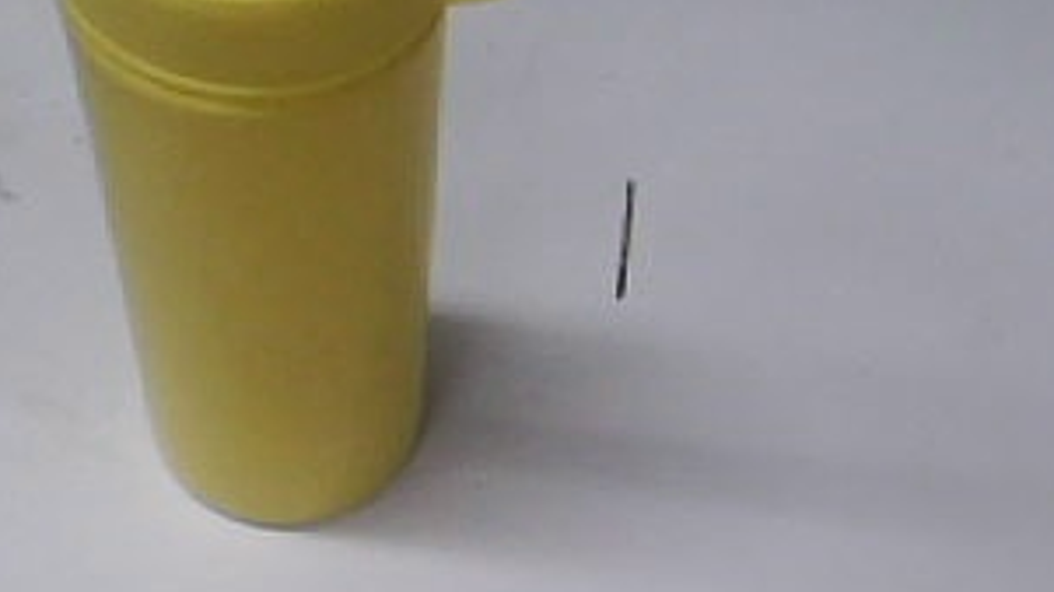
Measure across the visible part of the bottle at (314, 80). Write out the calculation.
Actual span ~ 5.7 cm
Edges: (86, 106), (437, 67)
Span in pixels = sqrt((437 - 86)**2 + (106 - 67)**2) = 353 px
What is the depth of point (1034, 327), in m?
0.43
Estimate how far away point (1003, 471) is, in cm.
40.9
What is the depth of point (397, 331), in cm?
34.3
